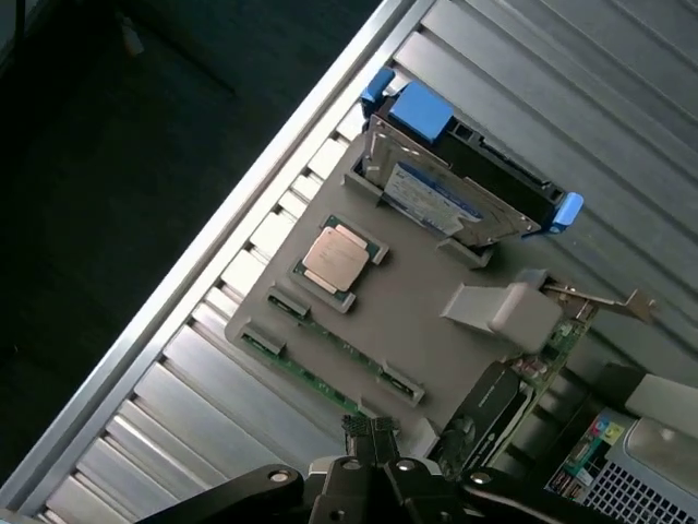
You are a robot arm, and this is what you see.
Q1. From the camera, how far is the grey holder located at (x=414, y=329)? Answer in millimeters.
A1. 354 millimeters

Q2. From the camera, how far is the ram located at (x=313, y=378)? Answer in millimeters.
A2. 340 millimeters

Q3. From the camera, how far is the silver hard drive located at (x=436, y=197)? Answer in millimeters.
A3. 259 millimeters

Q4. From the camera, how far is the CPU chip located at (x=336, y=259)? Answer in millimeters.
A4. 342 millimeters

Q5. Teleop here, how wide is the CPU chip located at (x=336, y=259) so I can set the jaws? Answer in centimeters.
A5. 4.4 centimeters

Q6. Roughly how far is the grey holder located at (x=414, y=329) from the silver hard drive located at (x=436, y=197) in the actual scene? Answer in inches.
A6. 5.2 inches

